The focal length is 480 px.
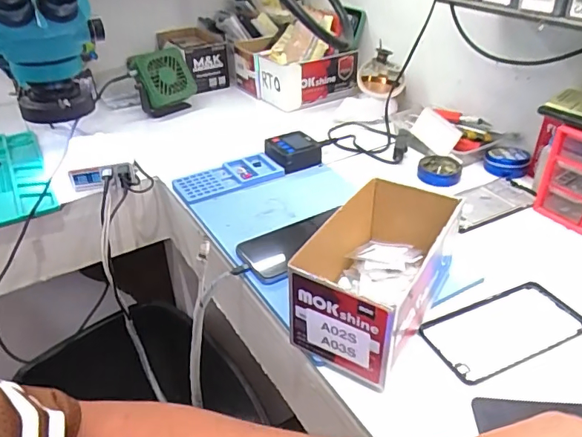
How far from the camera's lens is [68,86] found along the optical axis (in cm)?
61.9

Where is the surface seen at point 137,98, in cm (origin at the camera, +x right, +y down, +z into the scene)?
(-27.6, -21.6, 86.9)

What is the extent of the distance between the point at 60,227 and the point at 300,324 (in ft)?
1.362

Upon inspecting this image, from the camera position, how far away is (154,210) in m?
0.740

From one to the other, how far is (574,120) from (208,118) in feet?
2.022

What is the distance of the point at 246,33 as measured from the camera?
0.940 m

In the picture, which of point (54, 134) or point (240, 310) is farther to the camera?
point (54, 134)

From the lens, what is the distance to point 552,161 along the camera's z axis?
58.8 cm

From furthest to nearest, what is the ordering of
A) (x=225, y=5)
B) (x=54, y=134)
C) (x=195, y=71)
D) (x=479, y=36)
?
1. (x=225, y=5)
2. (x=195, y=71)
3. (x=54, y=134)
4. (x=479, y=36)

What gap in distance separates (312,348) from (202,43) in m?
0.735

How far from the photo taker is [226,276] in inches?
20.40

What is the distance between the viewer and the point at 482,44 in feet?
2.261

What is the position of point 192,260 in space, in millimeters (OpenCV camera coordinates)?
(-149, 64, 730)

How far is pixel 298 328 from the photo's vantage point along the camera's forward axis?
425mm

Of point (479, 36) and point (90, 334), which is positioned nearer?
point (479, 36)

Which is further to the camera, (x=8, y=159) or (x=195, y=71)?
(x=195, y=71)

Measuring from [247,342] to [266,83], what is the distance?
0.523 m

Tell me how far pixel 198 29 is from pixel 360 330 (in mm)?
840

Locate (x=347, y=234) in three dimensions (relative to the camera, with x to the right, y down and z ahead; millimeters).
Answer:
(57, 16, 484)

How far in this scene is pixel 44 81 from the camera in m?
0.589

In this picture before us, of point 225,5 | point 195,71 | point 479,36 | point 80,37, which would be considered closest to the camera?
point 80,37

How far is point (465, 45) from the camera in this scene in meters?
0.723

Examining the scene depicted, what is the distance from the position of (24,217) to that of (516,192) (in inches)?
25.95
